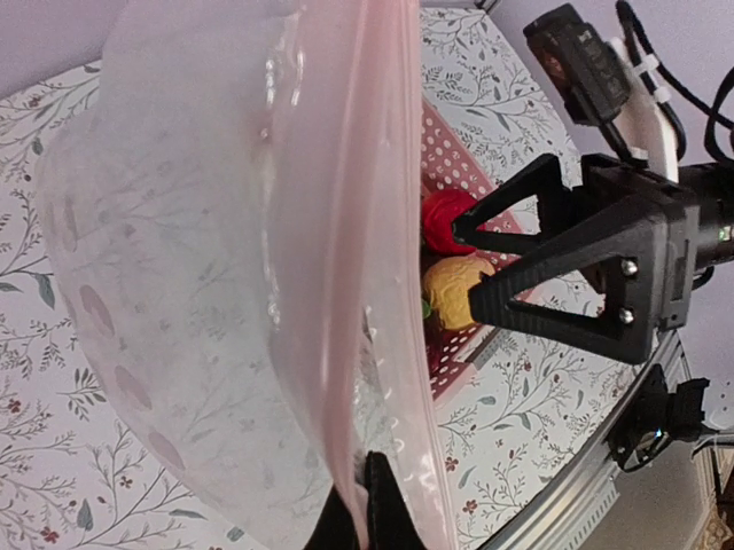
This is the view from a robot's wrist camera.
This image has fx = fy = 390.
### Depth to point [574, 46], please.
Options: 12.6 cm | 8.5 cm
12.6 cm

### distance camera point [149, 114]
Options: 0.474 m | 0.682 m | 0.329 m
0.329 m

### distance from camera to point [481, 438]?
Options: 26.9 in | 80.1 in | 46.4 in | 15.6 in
15.6 in

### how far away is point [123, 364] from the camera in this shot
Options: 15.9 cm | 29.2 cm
29.2 cm

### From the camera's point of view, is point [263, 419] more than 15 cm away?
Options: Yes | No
Yes

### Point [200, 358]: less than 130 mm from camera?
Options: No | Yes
No

